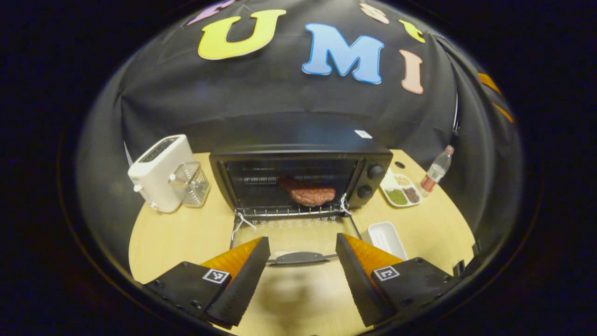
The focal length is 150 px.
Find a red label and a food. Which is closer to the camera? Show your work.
Red label: pixel (426, 181), depth: about 37.5 cm
Food: pixel (309, 194), depth: about 29.8 cm
Comparison: 29.8 < 37.5
Closer: food
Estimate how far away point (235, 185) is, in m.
0.29
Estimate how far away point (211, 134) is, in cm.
52.8
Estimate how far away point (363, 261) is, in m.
0.08
